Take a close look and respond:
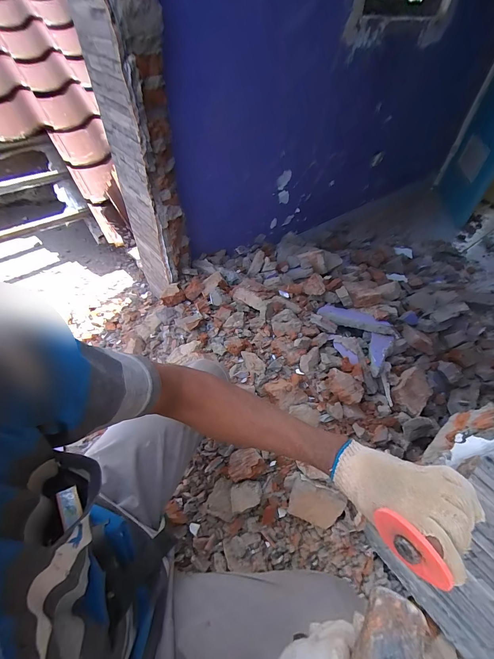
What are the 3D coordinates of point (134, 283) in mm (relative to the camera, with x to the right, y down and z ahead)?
(-540, -223, 1430)

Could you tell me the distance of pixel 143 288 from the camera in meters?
1.414

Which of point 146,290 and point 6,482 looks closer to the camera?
point 6,482

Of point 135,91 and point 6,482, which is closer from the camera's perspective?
point 6,482

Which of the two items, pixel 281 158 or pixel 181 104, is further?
pixel 281 158

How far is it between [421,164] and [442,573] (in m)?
1.918

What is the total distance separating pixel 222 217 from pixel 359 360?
85.4cm

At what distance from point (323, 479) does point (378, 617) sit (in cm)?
50.4

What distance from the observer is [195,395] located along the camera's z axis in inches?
15.85

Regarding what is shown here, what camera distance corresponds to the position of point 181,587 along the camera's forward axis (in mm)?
480

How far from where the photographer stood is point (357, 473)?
0.362 meters

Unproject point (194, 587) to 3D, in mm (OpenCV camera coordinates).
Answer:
(-86, 421, 485)

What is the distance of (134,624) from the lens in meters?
0.406

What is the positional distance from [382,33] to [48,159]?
1581mm

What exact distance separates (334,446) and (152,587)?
0.343 meters

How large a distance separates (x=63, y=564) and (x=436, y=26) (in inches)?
70.44

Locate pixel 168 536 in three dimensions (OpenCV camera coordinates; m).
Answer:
(-0.133, 0.350, 0.500)

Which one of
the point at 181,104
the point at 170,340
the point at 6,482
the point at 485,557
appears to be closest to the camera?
the point at 6,482

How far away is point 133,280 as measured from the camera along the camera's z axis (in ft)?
4.799

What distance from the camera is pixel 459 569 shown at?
0.269 meters

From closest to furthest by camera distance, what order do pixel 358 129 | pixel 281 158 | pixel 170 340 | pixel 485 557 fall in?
pixel 485 557 < pixel 170 340 < pixel 281 158 < pixel 358 129

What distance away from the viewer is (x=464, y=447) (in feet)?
1.328

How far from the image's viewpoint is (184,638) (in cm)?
42.4
